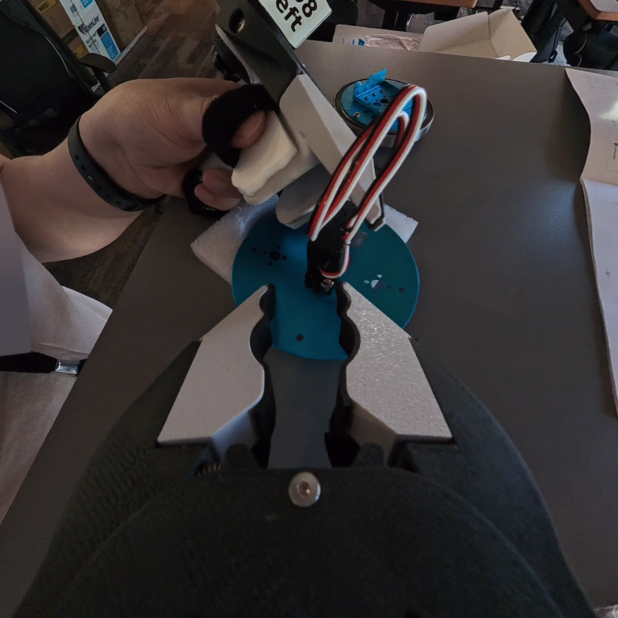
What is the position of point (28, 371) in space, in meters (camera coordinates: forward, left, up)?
(0.174, 0.188, -0.042)

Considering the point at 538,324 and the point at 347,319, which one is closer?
the point at 347,319

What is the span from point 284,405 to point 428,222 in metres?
0.176

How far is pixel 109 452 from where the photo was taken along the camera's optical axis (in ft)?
0.198

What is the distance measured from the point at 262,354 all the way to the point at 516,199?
0.253 meters

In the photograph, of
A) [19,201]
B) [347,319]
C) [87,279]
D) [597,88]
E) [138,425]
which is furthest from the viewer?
[87,279]

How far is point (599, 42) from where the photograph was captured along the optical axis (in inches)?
63.79

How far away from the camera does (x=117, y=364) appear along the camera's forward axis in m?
0.155

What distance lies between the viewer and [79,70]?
1.411 meters

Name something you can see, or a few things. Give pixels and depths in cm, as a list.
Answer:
- small black motor [326, 257]: 13.9 cm
- blue bracket [368, 97]: 24.2 cm
- white foam sheet [217, 244]: 17.8 cm
- blue disc [301, 314]: 15.6 cm
- worktop [485, 267]: 19.0 cm

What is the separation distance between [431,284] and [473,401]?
127 millimetres

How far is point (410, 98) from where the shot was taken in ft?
0.271

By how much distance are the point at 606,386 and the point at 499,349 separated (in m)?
0.062

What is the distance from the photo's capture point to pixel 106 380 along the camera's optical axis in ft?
0.495

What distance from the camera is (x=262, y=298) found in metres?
0.118

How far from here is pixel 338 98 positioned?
24.6 centimetres

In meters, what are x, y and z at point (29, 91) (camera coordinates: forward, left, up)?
(1.273, 1.371, 1.066)
